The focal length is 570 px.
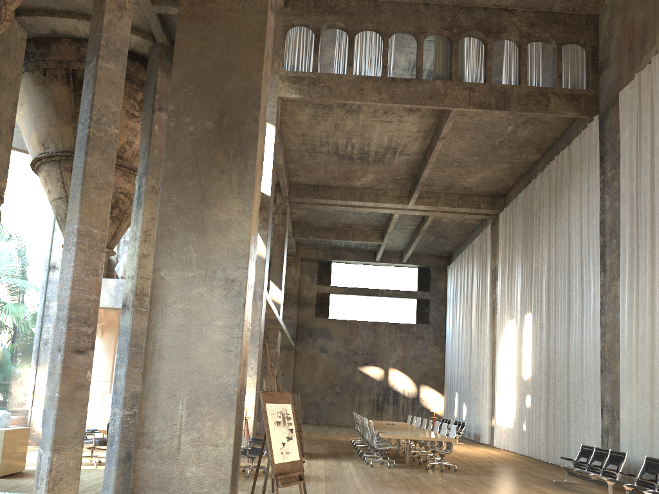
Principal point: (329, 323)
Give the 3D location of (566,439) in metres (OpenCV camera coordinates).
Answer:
(5.97, 2.93, 14.24)

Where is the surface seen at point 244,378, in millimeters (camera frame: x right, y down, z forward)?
(-1006, 651, 6674)

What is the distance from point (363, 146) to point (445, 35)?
166 inches

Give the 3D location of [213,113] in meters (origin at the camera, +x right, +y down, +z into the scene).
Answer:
(-1.37, -2.48, 6.68)

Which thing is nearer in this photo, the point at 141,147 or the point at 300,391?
the point at 141,147

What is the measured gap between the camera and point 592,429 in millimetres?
13107

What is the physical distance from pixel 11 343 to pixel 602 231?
5038 centimetres

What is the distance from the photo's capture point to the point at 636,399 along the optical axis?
36.9 feet

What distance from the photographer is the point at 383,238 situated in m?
26.6

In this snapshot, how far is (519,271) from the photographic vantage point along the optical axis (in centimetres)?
1867

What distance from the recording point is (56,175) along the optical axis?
8.68m

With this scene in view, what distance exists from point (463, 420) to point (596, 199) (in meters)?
13.3

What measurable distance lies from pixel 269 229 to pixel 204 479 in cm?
863

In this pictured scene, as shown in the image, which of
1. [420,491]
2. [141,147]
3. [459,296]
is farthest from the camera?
[459,296]

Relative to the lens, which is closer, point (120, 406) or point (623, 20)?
point (120, 406)

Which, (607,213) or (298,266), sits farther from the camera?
(298,266)

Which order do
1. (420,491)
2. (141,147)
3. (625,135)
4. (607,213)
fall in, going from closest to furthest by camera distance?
(141,147)
(420,491)
(625,135)
(607,213)

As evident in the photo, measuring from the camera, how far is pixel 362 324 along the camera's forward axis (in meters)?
30.2

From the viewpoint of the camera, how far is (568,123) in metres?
15.6

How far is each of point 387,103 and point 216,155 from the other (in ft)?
28.3

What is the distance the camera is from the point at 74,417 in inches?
220

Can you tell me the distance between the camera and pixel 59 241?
13457mm

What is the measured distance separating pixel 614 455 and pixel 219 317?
8203 mm
